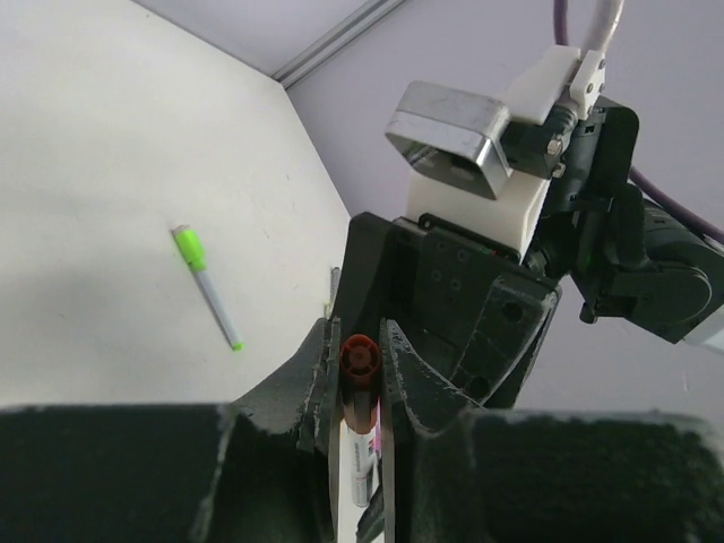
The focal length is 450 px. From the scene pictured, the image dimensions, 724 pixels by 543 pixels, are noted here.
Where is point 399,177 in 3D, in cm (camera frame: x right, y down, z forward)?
(6.5, -17.2, 77.3)

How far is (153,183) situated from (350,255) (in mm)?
247

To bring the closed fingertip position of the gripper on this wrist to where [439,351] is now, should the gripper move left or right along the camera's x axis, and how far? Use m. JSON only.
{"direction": "right", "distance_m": 0.035}

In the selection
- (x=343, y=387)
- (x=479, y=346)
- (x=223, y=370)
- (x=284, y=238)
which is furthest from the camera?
(x=284, y=238)

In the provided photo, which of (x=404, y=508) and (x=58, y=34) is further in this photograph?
(x=58, y=34)

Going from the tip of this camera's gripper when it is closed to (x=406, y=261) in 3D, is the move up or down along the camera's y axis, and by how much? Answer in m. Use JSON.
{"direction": "up", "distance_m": 0.024}

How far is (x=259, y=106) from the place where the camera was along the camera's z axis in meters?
0.645

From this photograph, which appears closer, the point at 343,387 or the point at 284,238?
the point at 343,387

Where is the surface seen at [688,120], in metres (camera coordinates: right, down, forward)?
(0.462, -0.221, 0.622)

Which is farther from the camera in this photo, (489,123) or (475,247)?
(475,247)

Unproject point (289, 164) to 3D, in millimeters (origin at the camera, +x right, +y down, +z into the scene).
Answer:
(-106, -161, 642)

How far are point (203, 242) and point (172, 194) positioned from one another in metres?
0.050

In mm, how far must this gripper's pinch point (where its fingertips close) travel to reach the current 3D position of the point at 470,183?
72

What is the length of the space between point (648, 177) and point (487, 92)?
10.84 inches

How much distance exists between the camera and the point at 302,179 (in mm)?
661

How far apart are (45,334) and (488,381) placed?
232 millimetres

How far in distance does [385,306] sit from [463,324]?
0.121 ft

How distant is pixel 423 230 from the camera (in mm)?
201

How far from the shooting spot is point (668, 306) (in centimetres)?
23.4

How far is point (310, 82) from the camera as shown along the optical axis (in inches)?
31.70

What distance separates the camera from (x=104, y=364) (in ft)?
0.852

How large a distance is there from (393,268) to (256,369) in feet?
0.714

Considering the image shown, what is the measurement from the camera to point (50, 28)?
35.0 centimetres

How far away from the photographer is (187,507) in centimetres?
3.0

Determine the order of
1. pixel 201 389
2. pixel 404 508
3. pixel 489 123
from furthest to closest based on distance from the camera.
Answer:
1. pixel 201 389
2. pixel 489 123
3. pixel 404 508

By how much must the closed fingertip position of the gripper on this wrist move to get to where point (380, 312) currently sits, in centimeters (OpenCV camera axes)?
(0.8, -0.1, 5.6)

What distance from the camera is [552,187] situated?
0.723 ft
